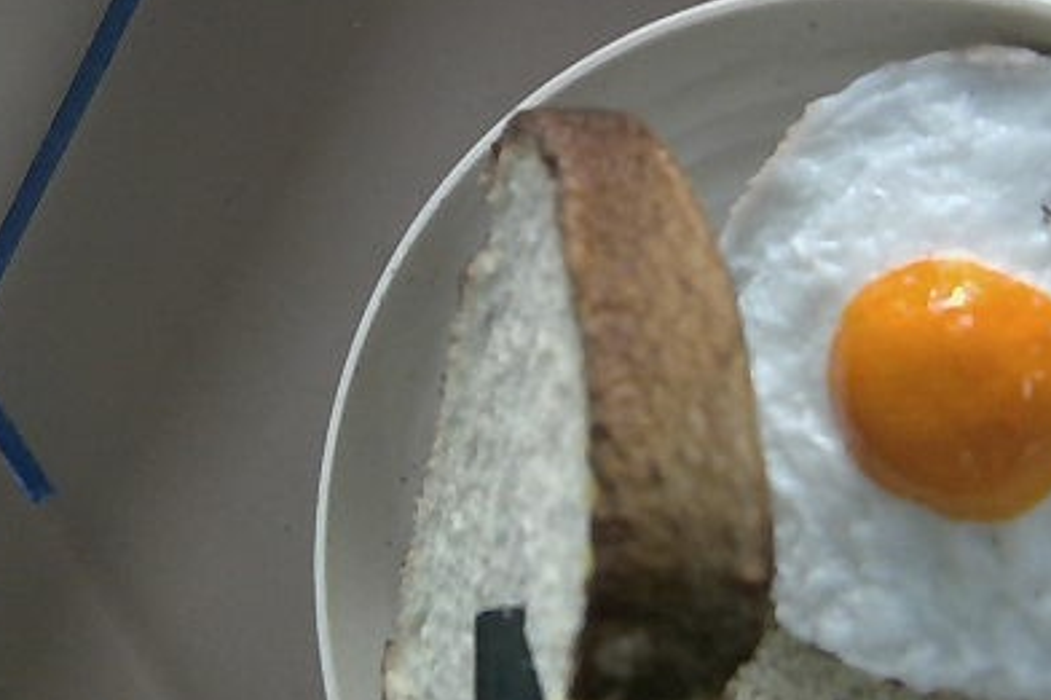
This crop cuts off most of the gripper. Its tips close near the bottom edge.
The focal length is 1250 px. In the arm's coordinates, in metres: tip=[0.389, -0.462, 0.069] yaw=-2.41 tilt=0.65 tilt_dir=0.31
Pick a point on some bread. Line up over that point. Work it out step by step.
Bread: at (599, 441)
Going straight down, the gripper lands at: (574, 690)
Offset right in the picture ≈ 0.030 m
Offset up in the picture ≈ 0.032 m
Picture right, in the arm's axes = (cos(yaw), sin(yaw)) = (cos(-2.41), sin(-2.41)) = (-0.744, -0.668)
Picture up, in the arm's axes = (-sin(yaw), cos(yaw)) = (0.668, -0.744)
Move = offset right × picture right + offset up × picture up = 0.030 × (-0.744, -0.668) + 0.032 × (0.668, -0.744) = (-0.001, -0.044) m
New position = tip + move = (0.389, -0.462) + (-0.001, -0.044) = (0.388, -0.506) m
Distance to move = √((-0.001)² + (-0.044)²) = 0.044 m
Lined up already (within 0.02 m)? 0.044 ≥ 0.02, so no
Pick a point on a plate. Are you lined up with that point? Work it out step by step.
Plate: at (725, 73)
Going straight down, the gripper lands at: (574, 690)
Offset right in the picture ≈ 0.004 m
Offset up in the picture ≈ 0.091 m
Picture right, in the arm's axes = (cos(yaw), sin(yaw)) = (cos(-2.41), sin(-2.41)) = (-0.744, -0.668)
Picture up, in the arm's axes = (-sin(yaw), cos(yaw)) = (0.668, -0.744)
Move = offset right × picture right + offset up × picture up = 0.004 × (-0.744, -0.668) + 0.091 × (0.668, -0.744) = (0.058, -0.070) m
New position = tip + move = (0.389, -0.462) + (0.058, -0.070) = (0.447, -0.532) m
Distance to move = √(0.058² + (-0.070)²) = 0.091 m
Lined up (within 0.02 m)? 0.091 ≥ 0.02, so no
